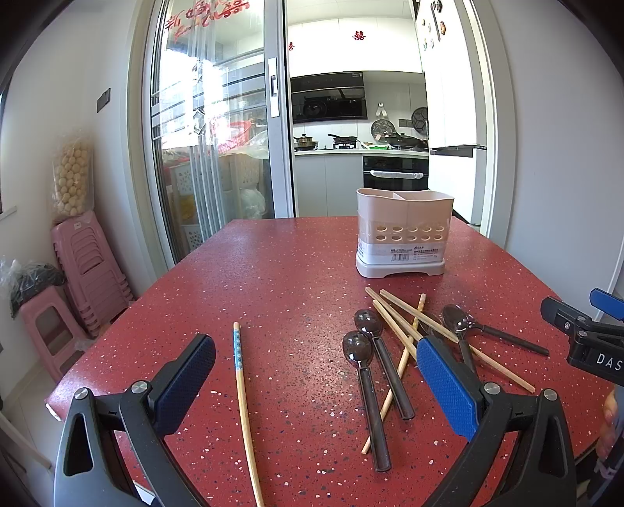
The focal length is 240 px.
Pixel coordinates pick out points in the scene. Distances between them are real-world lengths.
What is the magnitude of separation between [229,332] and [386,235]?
0.268 meters

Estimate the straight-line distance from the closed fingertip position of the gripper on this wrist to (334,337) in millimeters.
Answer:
152

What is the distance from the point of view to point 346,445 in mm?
152

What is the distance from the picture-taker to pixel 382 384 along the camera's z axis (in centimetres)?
20.6

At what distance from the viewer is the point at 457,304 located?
30.6 cm

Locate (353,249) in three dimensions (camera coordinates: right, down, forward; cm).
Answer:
(8.3, -3.6, 50.9)

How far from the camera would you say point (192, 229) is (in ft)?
3.390

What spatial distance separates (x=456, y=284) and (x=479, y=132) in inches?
24.54

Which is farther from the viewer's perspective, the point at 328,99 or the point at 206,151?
the point at 328,99

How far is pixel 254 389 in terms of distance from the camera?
209 mm

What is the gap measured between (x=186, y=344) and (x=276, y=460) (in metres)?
0.188

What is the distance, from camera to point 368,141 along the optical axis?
2.336 m

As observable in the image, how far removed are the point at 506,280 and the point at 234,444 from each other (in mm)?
485

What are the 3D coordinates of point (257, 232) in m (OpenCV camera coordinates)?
(-0.162, -0.097, 0.665)

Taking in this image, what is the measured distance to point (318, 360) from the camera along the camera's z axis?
0.242 m

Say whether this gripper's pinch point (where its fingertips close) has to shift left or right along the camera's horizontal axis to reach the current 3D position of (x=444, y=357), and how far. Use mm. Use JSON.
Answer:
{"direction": "right", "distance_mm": 55}

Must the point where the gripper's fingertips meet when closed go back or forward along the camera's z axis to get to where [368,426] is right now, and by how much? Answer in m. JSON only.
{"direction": "forward", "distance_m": 0.030}

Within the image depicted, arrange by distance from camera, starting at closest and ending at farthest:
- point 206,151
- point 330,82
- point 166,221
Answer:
point 206,151 < point 166,221 < point 330,82

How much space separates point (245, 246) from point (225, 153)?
0.499 m

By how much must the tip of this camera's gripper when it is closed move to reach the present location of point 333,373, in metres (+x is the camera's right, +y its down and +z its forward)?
(0.019, 0.072, 0.094)

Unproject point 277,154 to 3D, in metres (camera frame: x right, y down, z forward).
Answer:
(-0.122, -0.369, 0.729)

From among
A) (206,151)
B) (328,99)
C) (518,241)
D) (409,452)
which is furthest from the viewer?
(328,99)

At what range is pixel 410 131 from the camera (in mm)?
2156

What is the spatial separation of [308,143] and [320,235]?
201.8 cm

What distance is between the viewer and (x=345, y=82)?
73.59 inches

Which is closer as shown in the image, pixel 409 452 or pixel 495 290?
pixel 409 452

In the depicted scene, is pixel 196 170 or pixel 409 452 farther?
pixel 196 170
